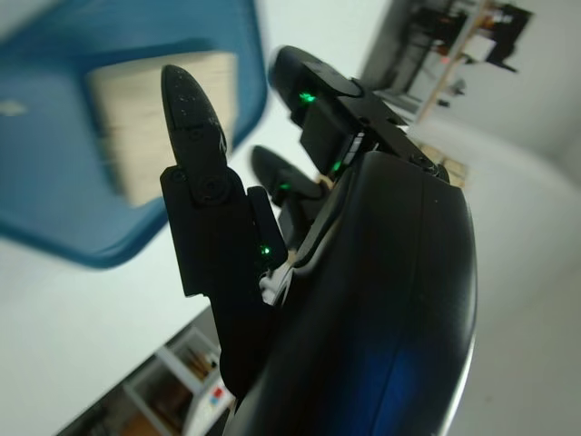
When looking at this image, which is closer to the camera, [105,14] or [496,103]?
[105,14]

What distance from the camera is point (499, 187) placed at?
3.125 metres

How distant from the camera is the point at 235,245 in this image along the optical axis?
0.246ft

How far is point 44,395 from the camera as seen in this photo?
0.301 metres

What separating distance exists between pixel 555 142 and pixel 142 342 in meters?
4.691

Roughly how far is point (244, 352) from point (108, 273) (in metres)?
0.273

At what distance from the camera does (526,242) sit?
301.0 centimetres

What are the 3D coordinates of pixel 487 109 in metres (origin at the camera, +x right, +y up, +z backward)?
(2.609, 1.305, -3.398)

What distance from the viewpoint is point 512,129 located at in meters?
3.377

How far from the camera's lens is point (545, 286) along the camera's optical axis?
9.758 feet

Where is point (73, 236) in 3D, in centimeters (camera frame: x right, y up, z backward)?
(-17.0, -1.9, -22.3)

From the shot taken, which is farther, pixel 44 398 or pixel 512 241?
pixel 512 241

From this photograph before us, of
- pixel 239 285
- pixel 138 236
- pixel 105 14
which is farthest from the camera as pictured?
pixel 138 236

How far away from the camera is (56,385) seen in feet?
1.020

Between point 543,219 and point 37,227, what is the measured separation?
4136mm

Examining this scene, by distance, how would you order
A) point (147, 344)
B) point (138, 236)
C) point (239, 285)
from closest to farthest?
point (239, 285)
point (138, 236)
point (147, 344)

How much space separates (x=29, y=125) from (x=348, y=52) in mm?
457

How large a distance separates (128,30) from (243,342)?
20.5 centimetres

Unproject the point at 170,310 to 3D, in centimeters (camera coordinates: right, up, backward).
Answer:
(-17.9, -15.8, -44.4)

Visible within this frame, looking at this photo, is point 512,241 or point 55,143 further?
point 512,241

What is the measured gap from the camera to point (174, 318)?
47.7 centimetres

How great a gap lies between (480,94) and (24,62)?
4.399m

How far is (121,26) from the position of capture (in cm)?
17.0
